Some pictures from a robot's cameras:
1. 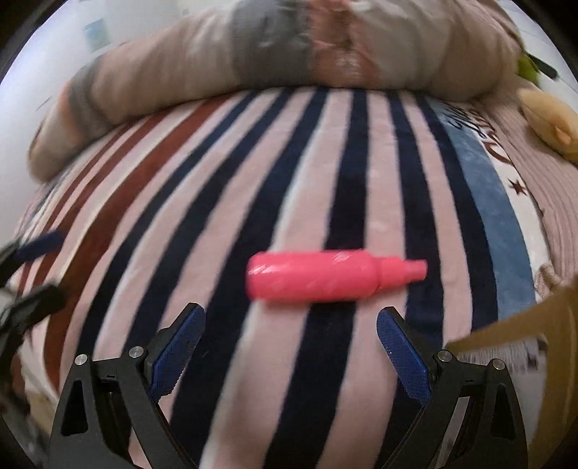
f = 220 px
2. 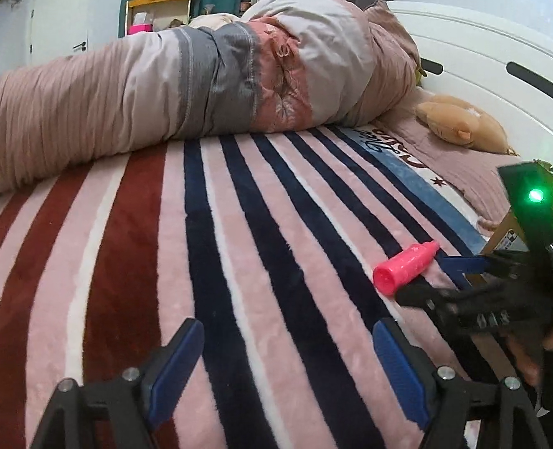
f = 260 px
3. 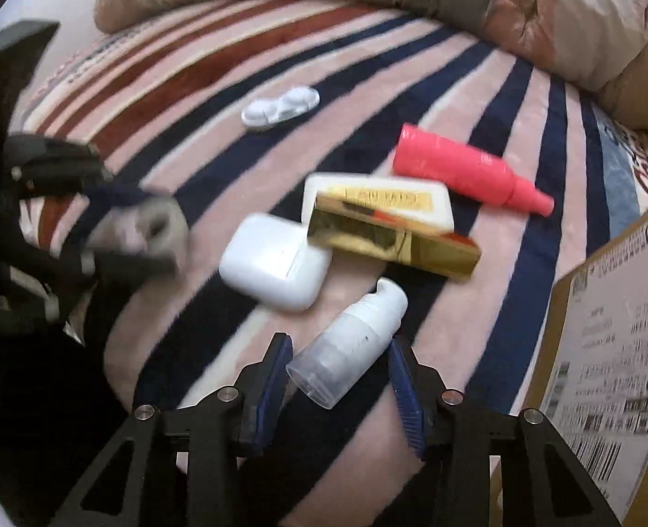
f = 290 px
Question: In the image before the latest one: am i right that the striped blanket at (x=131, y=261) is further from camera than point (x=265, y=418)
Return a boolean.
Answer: true

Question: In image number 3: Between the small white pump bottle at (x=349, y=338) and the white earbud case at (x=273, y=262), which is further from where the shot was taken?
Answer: The white earbud case is further.

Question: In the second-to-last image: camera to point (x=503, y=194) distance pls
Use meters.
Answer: Its depth is about 0.331 metres.

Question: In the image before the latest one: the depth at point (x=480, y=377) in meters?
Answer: That's 0.150 metres.

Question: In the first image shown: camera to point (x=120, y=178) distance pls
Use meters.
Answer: 0.278 metres.

